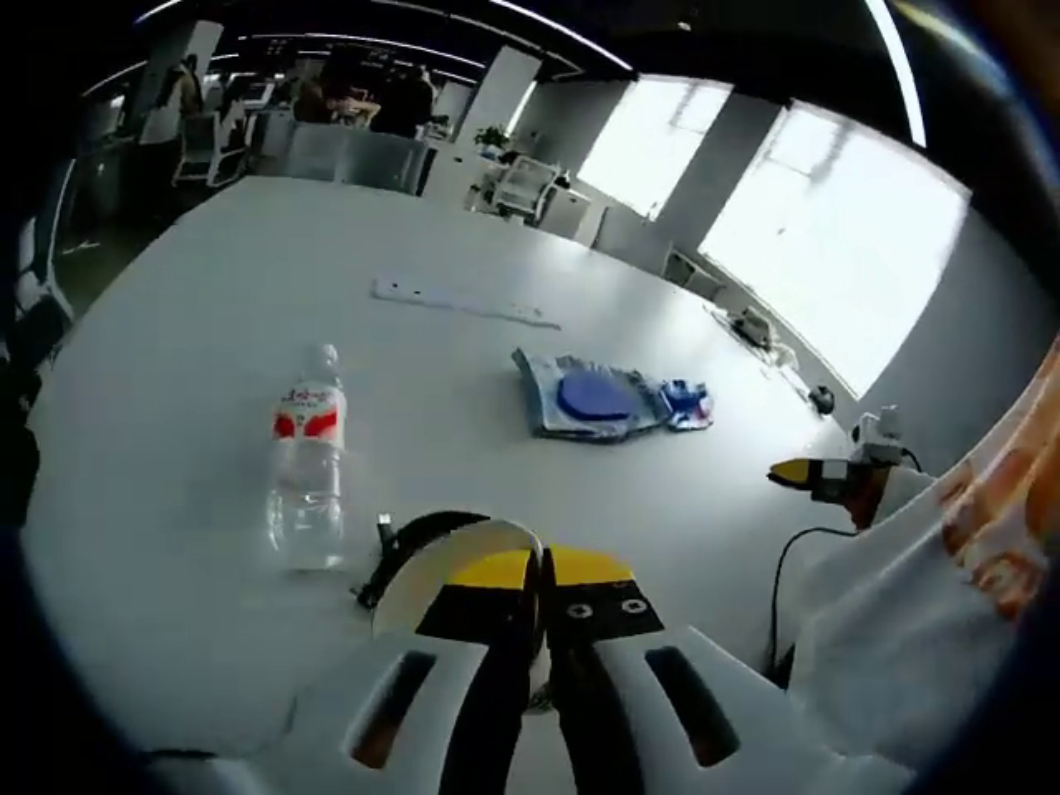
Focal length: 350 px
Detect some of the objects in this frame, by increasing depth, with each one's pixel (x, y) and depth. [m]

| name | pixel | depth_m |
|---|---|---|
| clear plastic bottle | [305, 514] | 0.154 |
| blue wet wipes pack | [565, 396] | 0.397 |
| white power strip | [391, 289] | 0.430 |
| green potted plant | [492, 139] | 2.826 |
| white office chair | [522, 191] | 2.932 |

